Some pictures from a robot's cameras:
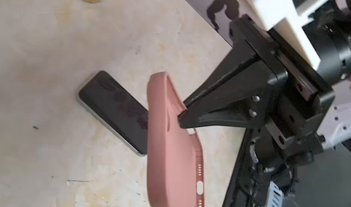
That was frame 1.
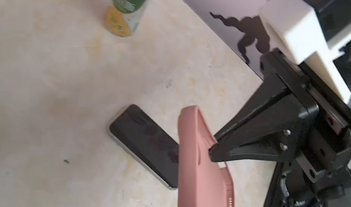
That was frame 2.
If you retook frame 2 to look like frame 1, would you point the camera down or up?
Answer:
down
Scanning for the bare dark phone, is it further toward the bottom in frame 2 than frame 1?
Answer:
yes
